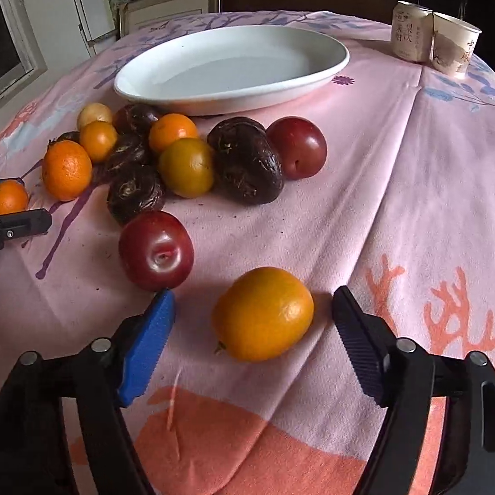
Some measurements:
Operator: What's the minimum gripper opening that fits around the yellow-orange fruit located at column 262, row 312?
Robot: 4.0 centimeters.
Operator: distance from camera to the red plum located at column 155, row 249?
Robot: 11.4 centimeters.
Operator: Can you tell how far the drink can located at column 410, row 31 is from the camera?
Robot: 26.7 centimeters.
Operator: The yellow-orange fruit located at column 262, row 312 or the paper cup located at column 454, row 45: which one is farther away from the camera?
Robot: The paper cup.
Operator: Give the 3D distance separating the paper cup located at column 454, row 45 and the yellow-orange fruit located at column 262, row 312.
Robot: 39.5 centimeters.
